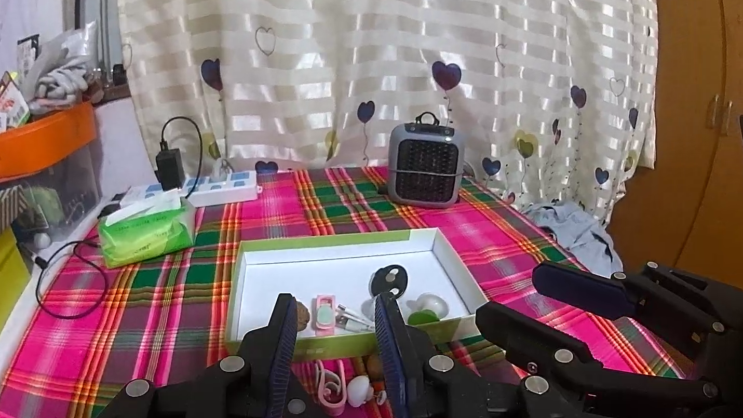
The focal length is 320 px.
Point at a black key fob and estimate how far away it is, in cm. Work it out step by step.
Position in the image: (389, 279)
Edges: (370, 279), (407, 283)
Span in pixels = sqrt((407 - 370)^2 + (283 - 279)^2) = 37 px
Physical span: about 4.0 cm
Distance from the camera = focal length * physical span / span in pixels = 320 * 4.0 / 37 = 34.6 cm
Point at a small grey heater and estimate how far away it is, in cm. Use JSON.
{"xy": [426, 167], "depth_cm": 47.5}
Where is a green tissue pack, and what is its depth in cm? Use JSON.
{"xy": [146, 229], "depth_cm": 37.5}
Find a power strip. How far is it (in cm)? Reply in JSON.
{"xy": [219, 188], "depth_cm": 51.3}
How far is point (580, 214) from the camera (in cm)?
59.9
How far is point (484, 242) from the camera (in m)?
0.424
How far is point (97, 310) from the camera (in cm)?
28.8
